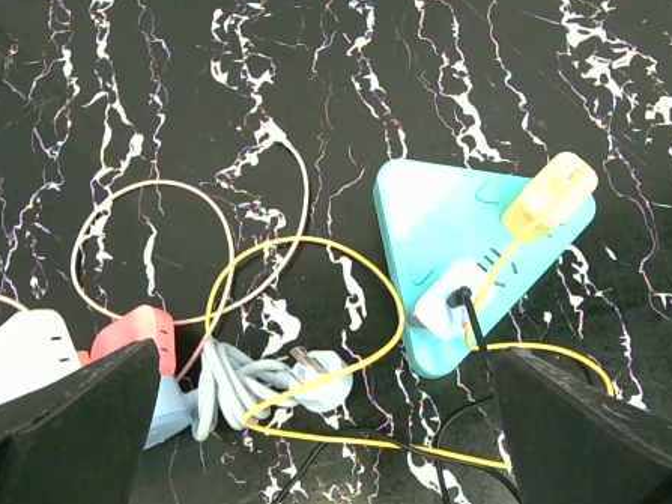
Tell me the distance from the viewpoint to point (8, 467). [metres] 0.079 metres
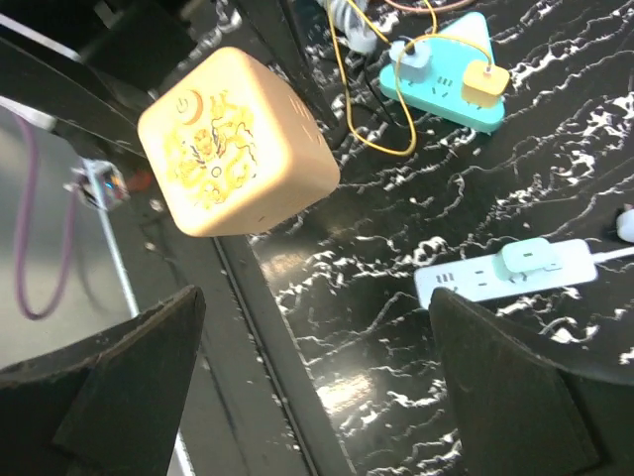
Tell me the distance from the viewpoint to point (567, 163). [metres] 0.435 metres
